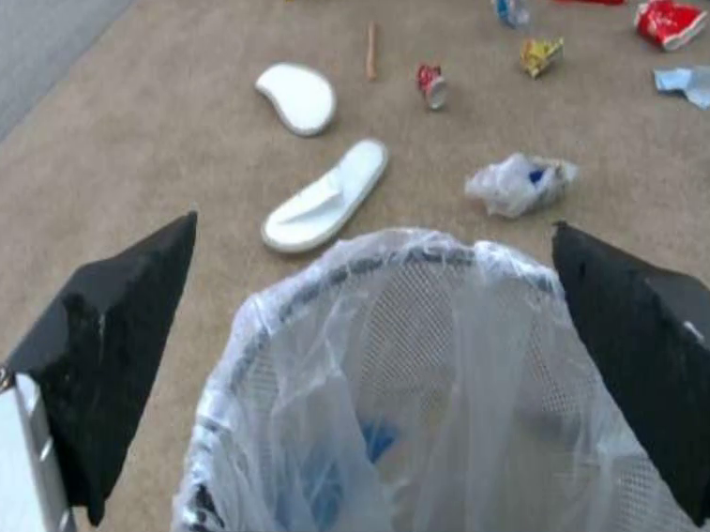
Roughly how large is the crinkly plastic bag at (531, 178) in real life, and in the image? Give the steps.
Actual size ≈ 13.7 cm
Opposite edges: (484, 201), (568, 162)
Apparent size = √((568 - 484)² + (201 - 162)²) = 93 px
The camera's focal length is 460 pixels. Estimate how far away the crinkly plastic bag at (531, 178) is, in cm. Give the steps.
Depth = focal length × actual size / apparent size = 460 × 13.7 / 93 = 67.8 cm
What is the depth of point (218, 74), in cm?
110.8
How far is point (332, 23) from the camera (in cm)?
123.8
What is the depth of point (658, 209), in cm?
67.3
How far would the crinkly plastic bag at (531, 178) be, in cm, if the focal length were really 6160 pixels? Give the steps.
Depth = focal length × actual size / apparent size = 6160 × 13.7 / 93 = 907.4 cm
